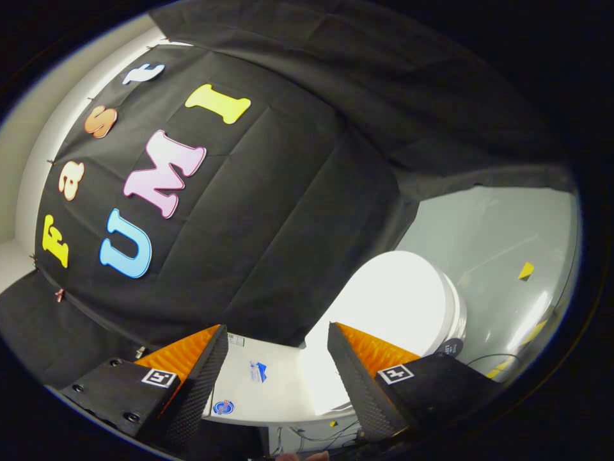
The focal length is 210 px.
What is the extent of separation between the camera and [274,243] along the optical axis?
879 mm

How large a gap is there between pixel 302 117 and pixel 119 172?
3.020ft

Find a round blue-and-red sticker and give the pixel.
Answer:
[224, 407]

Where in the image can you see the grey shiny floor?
(503, 243)

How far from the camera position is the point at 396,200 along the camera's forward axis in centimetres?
103.7

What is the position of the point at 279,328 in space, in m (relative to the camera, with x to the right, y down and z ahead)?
(-0.130, 0.595, 0.990)

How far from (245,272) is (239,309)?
0.23 meters

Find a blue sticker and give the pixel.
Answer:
[257, 371]

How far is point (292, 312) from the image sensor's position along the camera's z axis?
38.89 inches

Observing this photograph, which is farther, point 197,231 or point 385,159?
point 385,159

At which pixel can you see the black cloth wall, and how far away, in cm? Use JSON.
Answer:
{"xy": [260, 243], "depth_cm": 86.2}

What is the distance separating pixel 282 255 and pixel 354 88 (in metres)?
0.89

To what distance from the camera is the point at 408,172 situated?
1.00m

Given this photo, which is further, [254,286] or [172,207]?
[254,286]

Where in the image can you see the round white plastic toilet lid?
(398,301)

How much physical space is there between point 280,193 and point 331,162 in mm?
285

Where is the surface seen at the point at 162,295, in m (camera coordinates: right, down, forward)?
(-0.685, 0.357, 0.784)

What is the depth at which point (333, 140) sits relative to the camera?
0.88 metres

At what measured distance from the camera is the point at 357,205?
965 millimetres

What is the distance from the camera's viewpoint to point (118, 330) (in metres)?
0.72

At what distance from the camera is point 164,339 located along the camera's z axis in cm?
82.5
